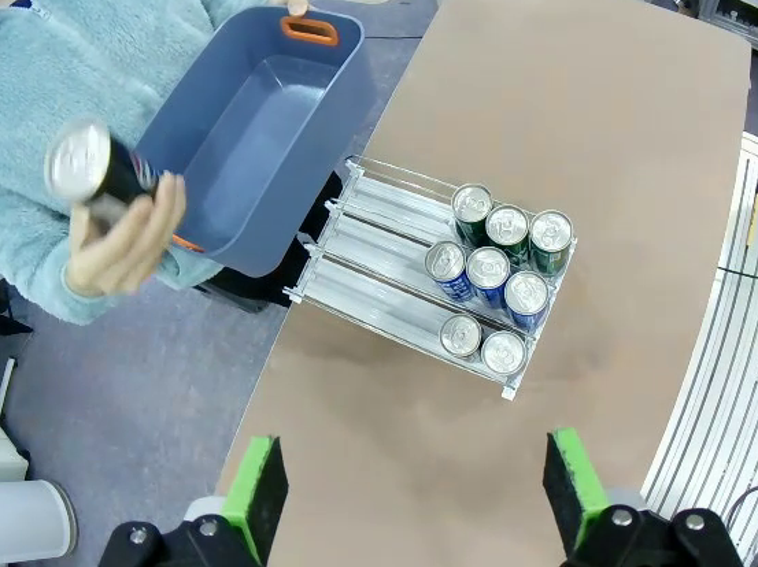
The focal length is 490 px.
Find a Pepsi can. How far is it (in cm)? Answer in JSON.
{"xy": [446, 258], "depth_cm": 58.7}
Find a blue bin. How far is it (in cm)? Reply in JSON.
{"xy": [269, 107], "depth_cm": 60.2}
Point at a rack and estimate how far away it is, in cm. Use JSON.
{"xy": [366, 277], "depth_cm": 75.1}
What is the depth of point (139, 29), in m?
0.479
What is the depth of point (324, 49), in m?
0.545
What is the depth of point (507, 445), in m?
0.658
